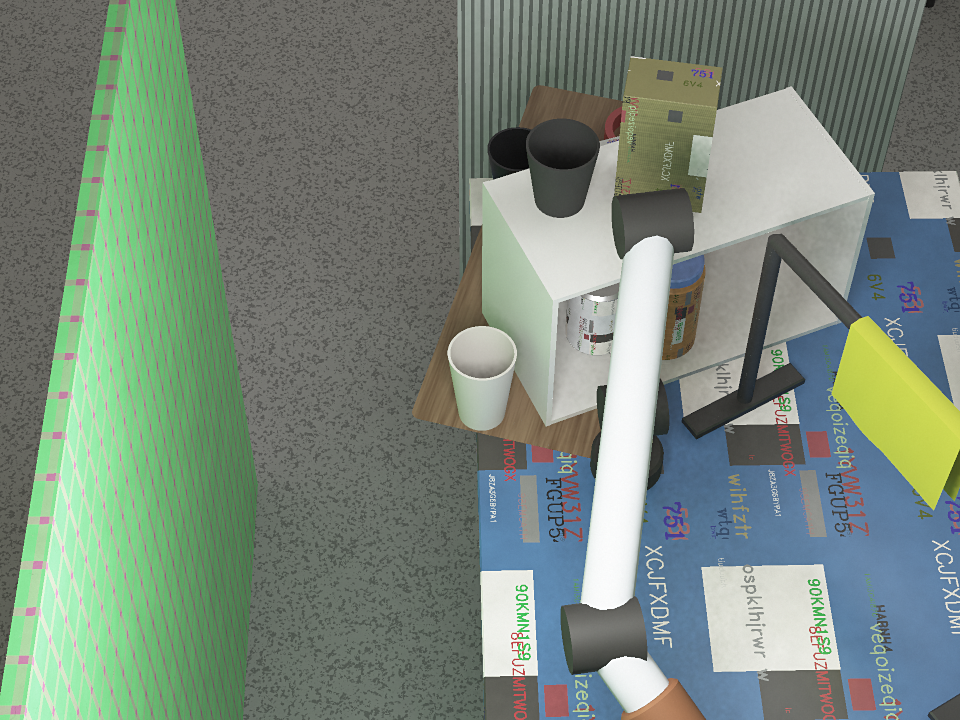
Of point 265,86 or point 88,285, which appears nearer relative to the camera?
point 88,285

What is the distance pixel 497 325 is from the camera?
7.044 ft

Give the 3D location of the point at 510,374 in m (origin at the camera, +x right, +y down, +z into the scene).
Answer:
(0.035, 0.016, 2.011)

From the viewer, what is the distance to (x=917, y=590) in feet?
6.408

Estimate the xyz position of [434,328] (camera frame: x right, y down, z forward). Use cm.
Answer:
(-8.0, -5.6, 312.0)

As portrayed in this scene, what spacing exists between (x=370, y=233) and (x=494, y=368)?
1225mm

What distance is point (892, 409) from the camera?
179.2cm

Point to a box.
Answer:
(667, 127)

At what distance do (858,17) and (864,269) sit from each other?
19.10 inches

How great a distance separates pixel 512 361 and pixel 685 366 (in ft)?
0.783

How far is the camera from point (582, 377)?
212.5 cm

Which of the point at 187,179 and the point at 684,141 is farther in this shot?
the point at 187,179

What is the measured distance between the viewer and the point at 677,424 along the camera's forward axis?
82.33 inches

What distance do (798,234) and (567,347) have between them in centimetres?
32.8

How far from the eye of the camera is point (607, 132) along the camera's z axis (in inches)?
92.77

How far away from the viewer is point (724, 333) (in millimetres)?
2167

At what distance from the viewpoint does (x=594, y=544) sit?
1.636 meters

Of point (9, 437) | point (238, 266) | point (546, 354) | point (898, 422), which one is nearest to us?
point (898, 422)
